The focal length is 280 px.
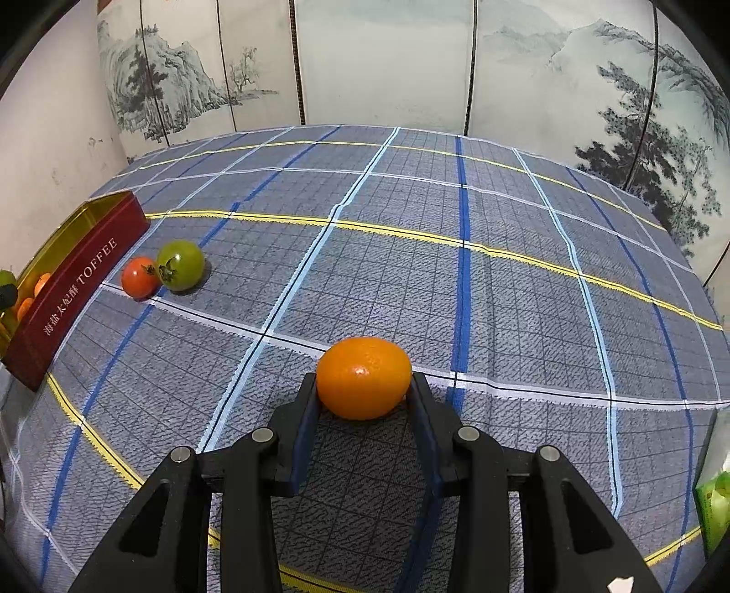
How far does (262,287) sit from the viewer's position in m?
0.171

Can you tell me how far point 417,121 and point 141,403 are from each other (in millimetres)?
848

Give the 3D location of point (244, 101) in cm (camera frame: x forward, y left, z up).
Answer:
(80.3, 46.4, 81.7)

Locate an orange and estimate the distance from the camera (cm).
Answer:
[363,377], 9.9 cm

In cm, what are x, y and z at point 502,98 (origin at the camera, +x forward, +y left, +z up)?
(51.0, -36.6, 55.4)

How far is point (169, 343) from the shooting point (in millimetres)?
144

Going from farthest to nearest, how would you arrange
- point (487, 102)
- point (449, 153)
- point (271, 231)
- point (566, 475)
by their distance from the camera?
point (487, 102) > point (449, 153) > point (271, 231) > point (566, 475)

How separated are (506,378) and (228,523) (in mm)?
133

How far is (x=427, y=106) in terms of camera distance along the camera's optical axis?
0.609 meters

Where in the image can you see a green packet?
(714, 506)

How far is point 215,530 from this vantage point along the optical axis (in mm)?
82

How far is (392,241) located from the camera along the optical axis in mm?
197

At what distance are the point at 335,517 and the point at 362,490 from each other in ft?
0.054

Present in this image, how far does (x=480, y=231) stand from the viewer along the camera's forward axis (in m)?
0.205

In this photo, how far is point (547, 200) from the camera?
0.252m

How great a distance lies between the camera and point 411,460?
0.105m

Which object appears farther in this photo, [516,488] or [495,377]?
[495,377]

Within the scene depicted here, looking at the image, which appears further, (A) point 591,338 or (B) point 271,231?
(B) point 271,231

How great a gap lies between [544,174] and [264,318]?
408mm
